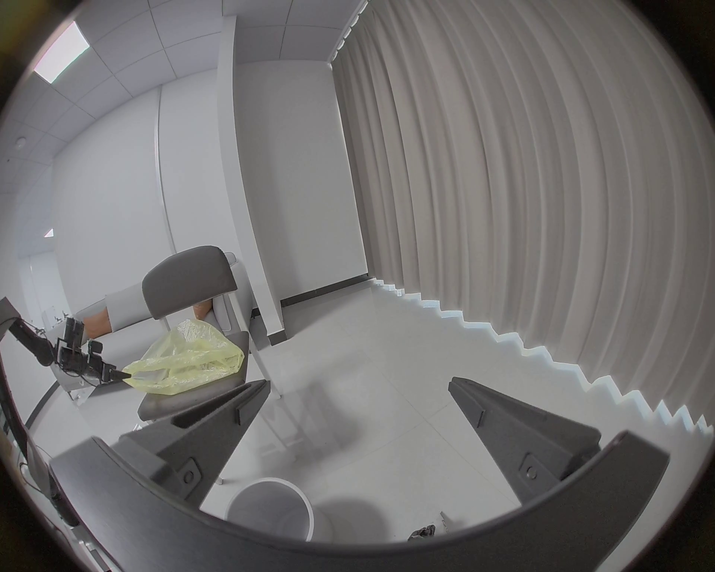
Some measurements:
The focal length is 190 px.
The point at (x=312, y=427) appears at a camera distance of 701 millimeters.
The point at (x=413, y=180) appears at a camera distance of 1261 millimeters.
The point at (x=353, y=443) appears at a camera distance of 609 millimeters.
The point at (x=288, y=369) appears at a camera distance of 1100 millimeters.
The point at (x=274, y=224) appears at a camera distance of 1856 millimeters.
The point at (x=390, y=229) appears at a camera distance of 1703 millimeters.
